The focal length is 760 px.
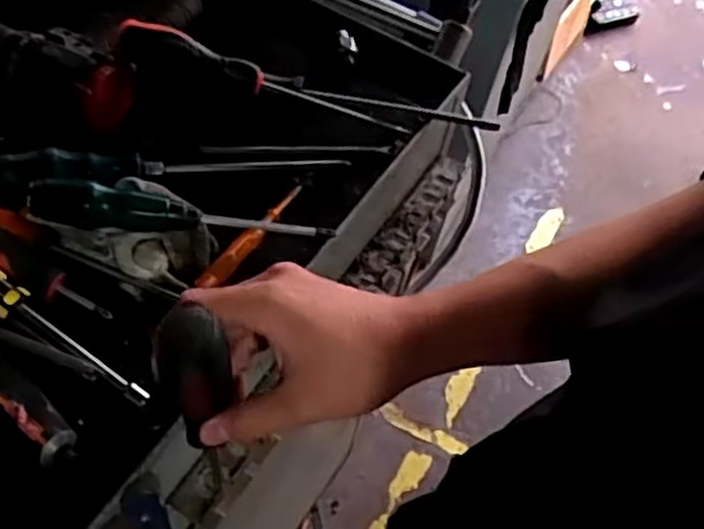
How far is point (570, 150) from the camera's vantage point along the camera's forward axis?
2.115 metres

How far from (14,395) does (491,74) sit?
0.937 metres

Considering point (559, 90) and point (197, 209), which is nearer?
point (197, 209)

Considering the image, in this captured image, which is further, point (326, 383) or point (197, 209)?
point (197, 209)

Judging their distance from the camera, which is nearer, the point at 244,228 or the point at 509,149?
the point at 244,228

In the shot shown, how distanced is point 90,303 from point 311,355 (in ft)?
0.606

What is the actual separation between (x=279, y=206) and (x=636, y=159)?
5.842 feet

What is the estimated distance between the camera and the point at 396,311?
0.389m

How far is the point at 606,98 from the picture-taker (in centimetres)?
226.1

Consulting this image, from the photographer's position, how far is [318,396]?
1.217 feet

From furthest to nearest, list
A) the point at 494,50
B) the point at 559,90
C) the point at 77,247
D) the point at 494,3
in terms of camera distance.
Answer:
the point at 559,90 → the point at 494,50 → the point at 494,3 → the point at 77,247

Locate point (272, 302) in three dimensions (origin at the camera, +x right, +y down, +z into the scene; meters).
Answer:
(-0.039, 0.019, 0.371)

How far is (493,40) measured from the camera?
1124mm

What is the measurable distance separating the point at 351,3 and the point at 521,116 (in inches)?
60.43

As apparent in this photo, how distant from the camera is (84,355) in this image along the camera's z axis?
17.53 inches

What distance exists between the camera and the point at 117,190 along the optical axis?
0.495 meters

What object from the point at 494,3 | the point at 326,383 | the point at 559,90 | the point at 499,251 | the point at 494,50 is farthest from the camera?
the point at 559,90

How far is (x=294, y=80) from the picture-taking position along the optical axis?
1.942ft

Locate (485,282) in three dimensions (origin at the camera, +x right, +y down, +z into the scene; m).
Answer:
(0.068, 0.009, 0.398)

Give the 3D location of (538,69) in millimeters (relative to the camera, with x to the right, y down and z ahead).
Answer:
(503, -527, 2127)

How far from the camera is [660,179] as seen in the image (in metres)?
2.052

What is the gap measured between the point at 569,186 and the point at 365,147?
1.535m

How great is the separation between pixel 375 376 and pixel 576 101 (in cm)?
203.3
